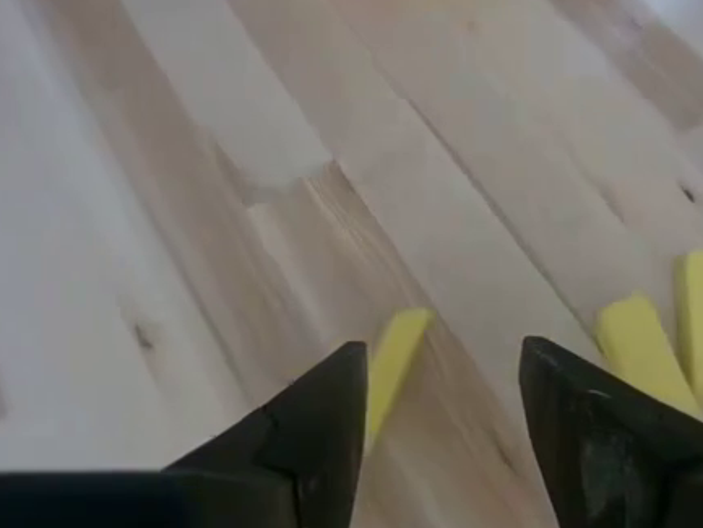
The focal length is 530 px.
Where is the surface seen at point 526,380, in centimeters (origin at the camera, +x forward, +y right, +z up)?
(9.8, 3.4, -2.3)

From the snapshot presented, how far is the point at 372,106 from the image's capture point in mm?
239

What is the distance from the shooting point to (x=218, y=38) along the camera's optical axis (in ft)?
0.840

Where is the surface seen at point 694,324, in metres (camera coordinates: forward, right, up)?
(0.188, 0.131, -0.023)

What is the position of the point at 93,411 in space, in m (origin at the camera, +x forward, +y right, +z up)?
(0.202, -0.094, -0.054)

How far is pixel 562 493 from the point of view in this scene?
0.082m

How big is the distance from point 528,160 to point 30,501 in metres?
0.223

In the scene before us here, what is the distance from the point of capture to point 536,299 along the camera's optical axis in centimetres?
20.6

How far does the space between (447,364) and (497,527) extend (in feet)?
0.195

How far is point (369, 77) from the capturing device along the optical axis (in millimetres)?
245

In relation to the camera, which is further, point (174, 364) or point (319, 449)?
point (174, 364)

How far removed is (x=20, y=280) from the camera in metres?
0.221

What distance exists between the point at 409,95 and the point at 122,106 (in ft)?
0.426

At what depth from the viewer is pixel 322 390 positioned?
0.079 m

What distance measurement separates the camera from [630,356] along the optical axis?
0.612ft

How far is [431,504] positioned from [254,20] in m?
0.229

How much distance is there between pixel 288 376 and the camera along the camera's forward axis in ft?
0.662

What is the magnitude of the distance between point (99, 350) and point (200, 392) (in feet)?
0.141

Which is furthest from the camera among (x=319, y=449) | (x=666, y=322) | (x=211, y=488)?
(x=666, y=322)

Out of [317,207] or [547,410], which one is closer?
[547,410]

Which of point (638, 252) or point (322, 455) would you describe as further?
point (638, 252)

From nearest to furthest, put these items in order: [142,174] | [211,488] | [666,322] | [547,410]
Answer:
[211,488] < [547,410] < [666,322] < [142,174]

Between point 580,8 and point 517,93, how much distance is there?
0.206 feet
